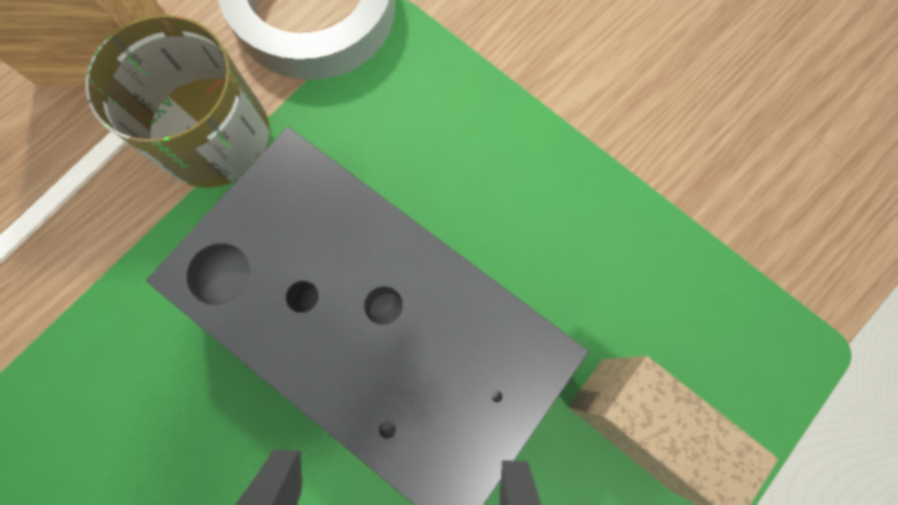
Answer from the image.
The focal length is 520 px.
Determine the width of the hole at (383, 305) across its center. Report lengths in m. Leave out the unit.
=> 0.018
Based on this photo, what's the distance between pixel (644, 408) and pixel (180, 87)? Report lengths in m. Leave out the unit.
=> 0.322
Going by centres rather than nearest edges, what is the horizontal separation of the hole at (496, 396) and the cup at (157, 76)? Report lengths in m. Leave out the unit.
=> 0.231
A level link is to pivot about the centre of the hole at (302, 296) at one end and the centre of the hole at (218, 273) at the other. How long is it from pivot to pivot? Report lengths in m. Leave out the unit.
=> 0.042
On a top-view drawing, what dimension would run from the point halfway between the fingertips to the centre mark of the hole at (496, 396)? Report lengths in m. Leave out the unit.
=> 0.036
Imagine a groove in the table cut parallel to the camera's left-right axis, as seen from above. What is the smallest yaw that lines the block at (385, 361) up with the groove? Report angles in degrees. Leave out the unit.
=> 37
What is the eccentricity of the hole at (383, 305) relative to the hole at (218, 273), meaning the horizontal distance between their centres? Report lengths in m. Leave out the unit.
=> 0.081
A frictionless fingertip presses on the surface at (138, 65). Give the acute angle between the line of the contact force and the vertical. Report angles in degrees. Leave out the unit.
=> 90
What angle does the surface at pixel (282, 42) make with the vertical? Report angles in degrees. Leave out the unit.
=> 90
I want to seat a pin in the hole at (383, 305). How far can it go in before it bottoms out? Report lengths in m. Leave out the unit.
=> 0.024
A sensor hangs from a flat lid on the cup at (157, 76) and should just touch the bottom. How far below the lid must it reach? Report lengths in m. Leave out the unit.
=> 0.058
